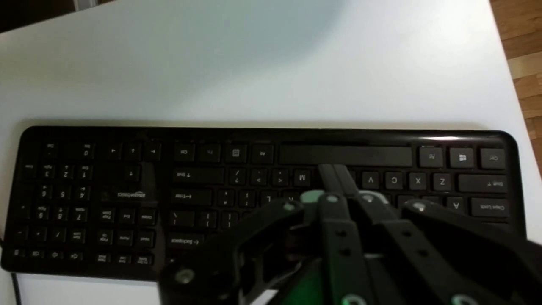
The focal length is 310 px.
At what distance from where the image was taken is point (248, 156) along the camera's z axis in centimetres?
27.7

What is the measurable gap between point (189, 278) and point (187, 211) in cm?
19.8

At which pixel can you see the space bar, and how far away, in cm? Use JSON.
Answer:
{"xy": [345, 155], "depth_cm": 26.5}

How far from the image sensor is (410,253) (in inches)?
3.47

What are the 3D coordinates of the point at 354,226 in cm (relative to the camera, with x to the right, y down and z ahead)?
(2.6, 2.4, 10.2)

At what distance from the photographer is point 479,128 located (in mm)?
269

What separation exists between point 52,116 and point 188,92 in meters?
0.15

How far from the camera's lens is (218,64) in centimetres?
30.4

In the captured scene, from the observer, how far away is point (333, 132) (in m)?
0.27

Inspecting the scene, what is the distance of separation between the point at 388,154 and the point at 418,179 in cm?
3.1

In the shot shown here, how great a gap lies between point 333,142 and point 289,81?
0.07 m

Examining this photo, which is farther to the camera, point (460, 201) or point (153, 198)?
point (153, 198)

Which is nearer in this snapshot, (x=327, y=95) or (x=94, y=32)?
(x=327, y=95)

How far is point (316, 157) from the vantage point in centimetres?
26.8

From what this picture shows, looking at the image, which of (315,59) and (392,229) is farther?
(315,59)

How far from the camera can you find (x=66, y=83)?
0.32 meters

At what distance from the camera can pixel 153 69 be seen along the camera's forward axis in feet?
1.02

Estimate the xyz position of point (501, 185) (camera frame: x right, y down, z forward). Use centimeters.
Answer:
(18.2, 2.6, 24.7)
